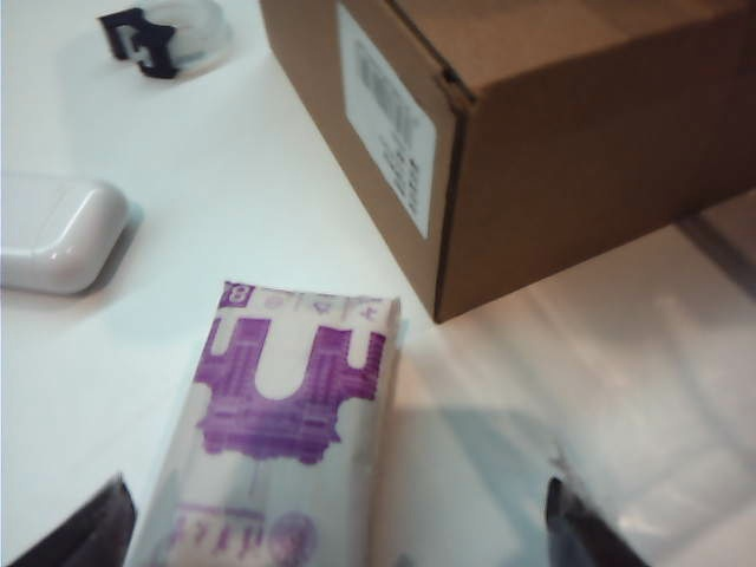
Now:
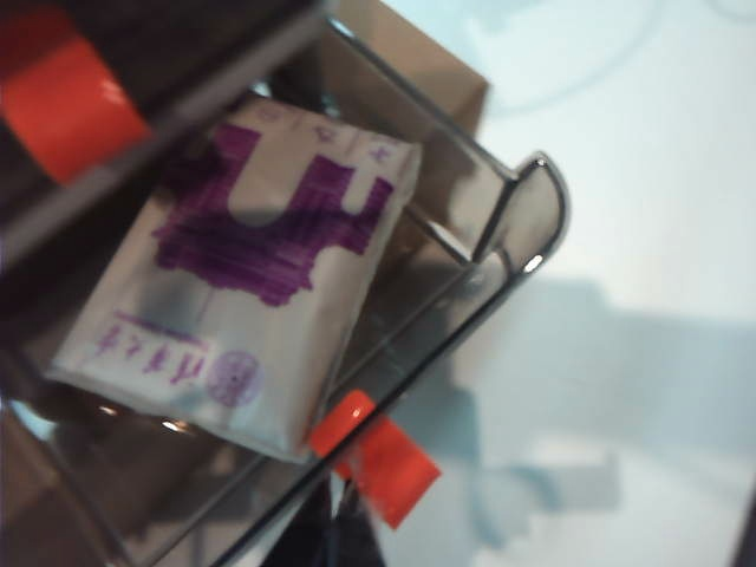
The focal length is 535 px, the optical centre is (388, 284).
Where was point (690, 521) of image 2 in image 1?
out of view
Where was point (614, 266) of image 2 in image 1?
out of view
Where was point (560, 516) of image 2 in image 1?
out of view
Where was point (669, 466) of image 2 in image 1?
out of view
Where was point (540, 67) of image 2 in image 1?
out of view
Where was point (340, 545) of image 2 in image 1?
on the gripper
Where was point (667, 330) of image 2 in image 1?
out of view
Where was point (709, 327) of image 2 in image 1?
out of view
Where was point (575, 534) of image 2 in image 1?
out of view
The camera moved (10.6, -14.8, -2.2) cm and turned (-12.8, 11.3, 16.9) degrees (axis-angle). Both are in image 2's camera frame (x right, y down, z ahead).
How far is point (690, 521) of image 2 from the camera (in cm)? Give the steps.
Same point in image 1: out of view, so can't triangulate
Depth ~ 21.2 cm
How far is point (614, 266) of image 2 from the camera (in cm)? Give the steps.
Same point in image 1: out of view, so can't triangulate
Depth ~ 24.9 cm
